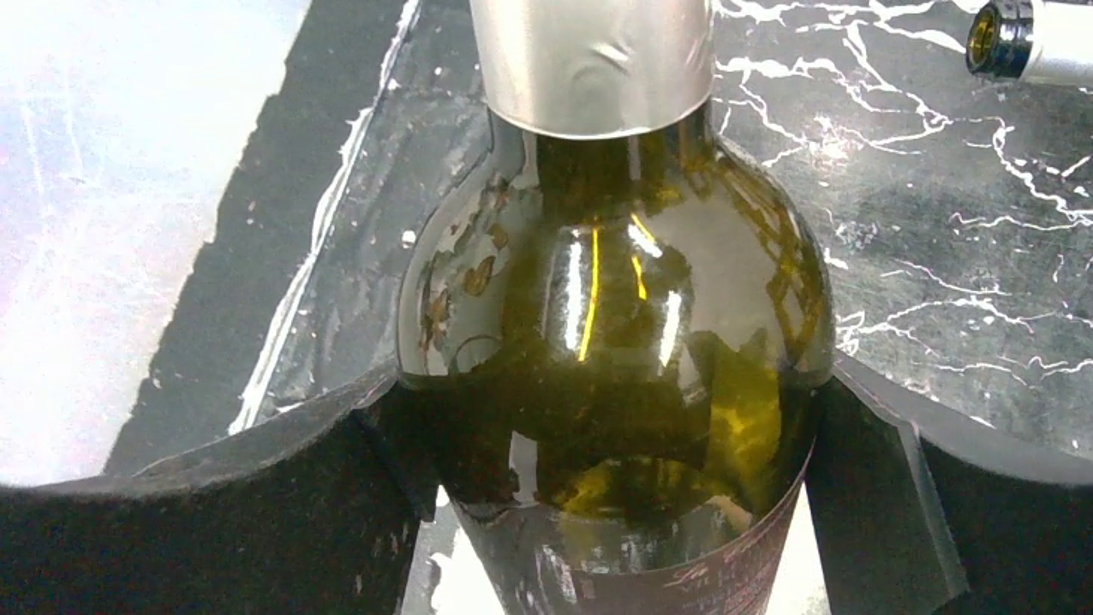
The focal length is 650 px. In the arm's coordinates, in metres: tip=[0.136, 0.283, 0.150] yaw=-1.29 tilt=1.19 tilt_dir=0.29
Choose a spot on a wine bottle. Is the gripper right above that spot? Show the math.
Wine bottle: pixel (612, 335)
Going straight down, the gripper lands at: (626, 346)
Gap right in the image: about 0.000 m
Gap up in the image: about -0.011 m
Image right, in the arm's axes = (cos(yaw), sin(yaw)) = (cos(-1.29), sin(-1.29)) = (0.277, -0.961)
Image up, in the arm's axes = (-sin(yaw), cos(yaw)) = (0.961, 0.277)
Move = gap right * image right + gap up * image up = 0.000 * (0.277, -0.961) + (-0.011) * (0.961, 0.277) = (-0.011, -0.003) m
Target = tip + move = (0.136, 0.283) + (-0.011, -0.003) = (0.125, 0.280) m
Length of the move = sqrt((-0.011)^2 + (-0.003)^2) = 0.011 m
Lined up (within 0.02 m)? 0.011 < 0.02, so yes
